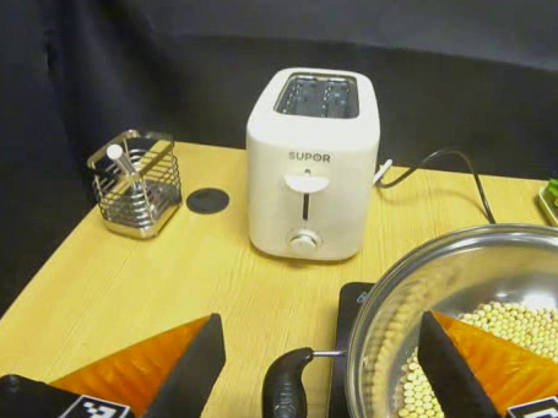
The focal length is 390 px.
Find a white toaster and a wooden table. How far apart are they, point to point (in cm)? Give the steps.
White toaster: pixel (313, 164), depth ≈ 32.5 cm
Wooden table: pixel (130, 298), depth ≈ 30.2 cm
Gap in the image plane ≈ 21.9 cm
Depth gap = 32.5 - 30.2 = 2.3 cm
Total distance = sqrt(gap in the image plane^2 + depth gap^2) = sqrt(21.9^2 + 2.3^2) = 22.0 cm
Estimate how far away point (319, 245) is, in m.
0.37
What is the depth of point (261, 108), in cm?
36.4
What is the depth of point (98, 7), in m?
0.51
